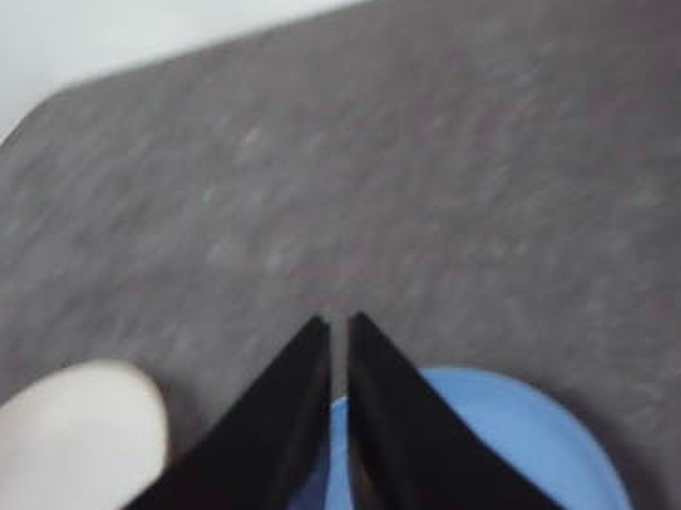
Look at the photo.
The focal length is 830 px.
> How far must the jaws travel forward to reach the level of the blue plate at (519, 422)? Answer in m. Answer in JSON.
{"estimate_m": 0.212}
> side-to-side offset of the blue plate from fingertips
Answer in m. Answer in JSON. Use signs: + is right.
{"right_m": 0.085}
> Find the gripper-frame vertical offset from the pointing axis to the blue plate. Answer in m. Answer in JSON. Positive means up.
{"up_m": -0.190}
